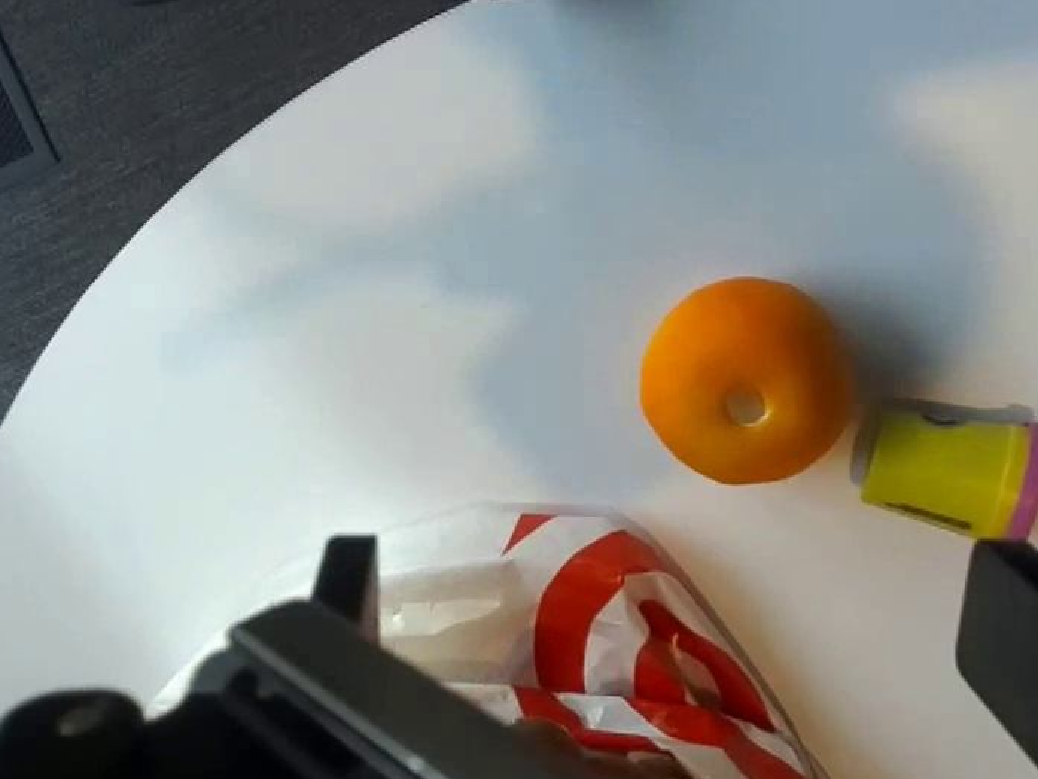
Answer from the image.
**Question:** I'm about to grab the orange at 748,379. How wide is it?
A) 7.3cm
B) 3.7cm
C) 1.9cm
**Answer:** A) 7.3cm

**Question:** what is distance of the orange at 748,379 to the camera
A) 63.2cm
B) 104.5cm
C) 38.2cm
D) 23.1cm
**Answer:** C) 38.2cm

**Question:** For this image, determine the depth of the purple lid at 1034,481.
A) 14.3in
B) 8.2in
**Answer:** A) 14.3in

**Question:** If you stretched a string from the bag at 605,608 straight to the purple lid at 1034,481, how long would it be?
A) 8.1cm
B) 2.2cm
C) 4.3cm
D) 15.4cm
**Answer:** D) 15.4cm

